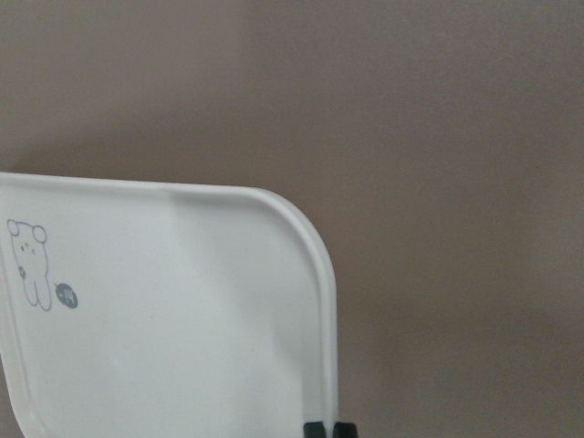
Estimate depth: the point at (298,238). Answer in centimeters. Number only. 18.4
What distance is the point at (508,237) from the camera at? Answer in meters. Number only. 0.216
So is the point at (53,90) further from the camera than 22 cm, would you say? yes
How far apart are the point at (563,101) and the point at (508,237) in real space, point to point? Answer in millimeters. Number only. 69
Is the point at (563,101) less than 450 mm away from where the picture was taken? yes
